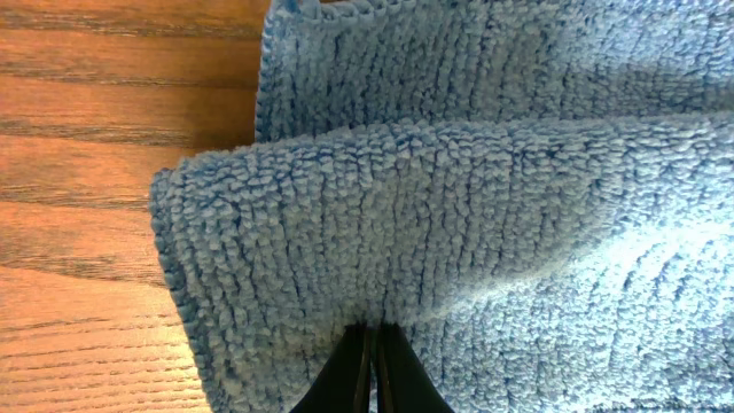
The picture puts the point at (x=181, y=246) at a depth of 7.6 cm.
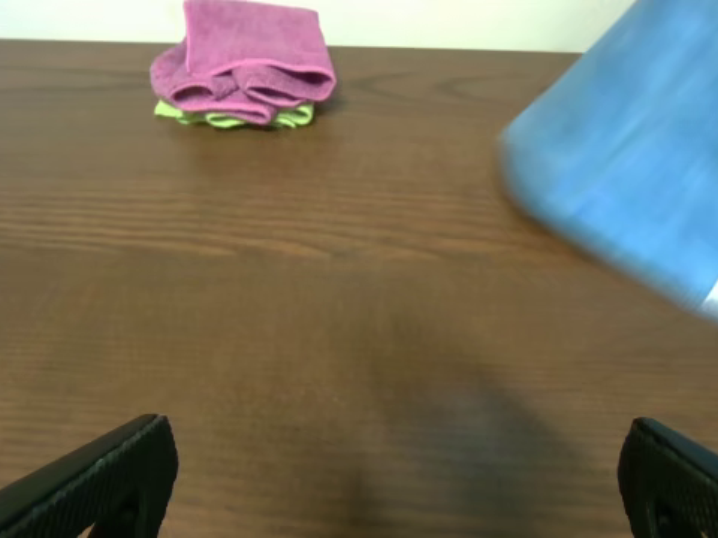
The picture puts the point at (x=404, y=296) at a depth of 29.5 cm.
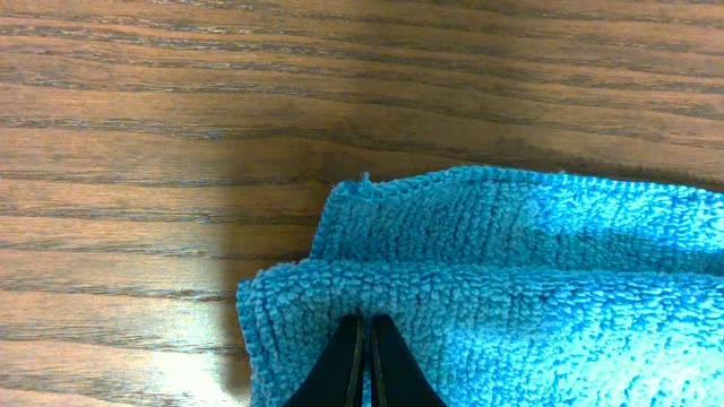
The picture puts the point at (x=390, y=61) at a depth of 9.5 cm.
